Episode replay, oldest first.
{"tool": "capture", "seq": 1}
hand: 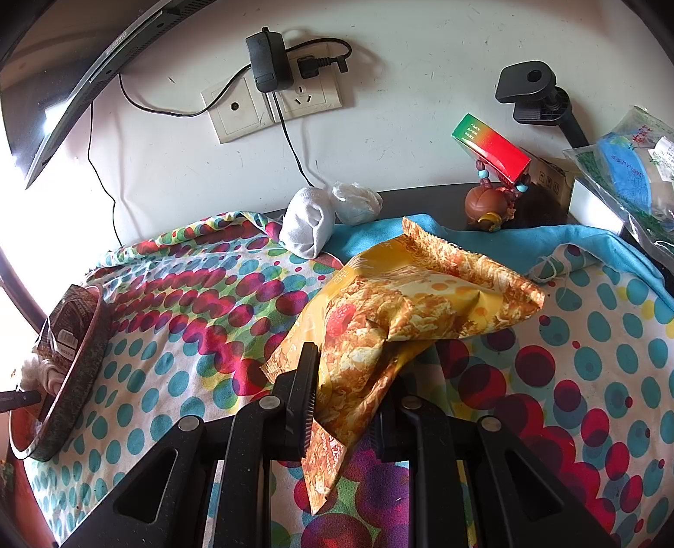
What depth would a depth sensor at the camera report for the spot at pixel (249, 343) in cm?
19 cm.
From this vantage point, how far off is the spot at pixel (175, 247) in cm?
38 cm.
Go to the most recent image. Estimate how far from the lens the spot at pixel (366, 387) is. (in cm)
8 cm.
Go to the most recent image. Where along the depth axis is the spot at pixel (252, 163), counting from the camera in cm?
33 cm.
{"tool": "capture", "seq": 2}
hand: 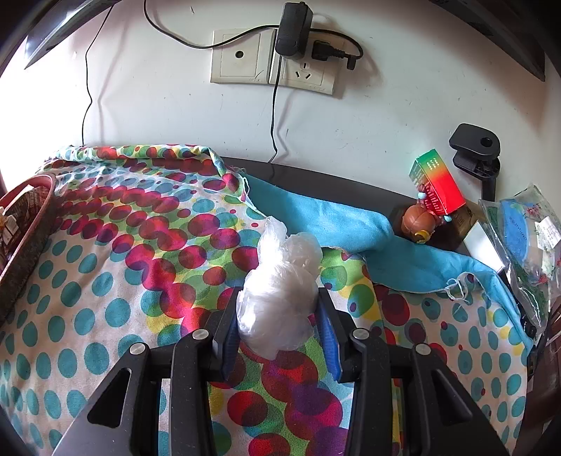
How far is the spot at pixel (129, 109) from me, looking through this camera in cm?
26 cm.
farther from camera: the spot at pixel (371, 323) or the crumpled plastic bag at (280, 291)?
The spot at pixel (371, 323).
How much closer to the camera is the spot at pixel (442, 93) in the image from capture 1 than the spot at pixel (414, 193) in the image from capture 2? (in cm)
6 cm.
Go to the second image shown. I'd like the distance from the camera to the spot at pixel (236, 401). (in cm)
10 cm.
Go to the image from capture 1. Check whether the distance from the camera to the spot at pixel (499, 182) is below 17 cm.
Nope.
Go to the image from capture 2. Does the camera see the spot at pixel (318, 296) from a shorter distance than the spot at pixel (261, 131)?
Yep.
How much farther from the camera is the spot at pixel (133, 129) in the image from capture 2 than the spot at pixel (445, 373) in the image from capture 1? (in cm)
16 cm.
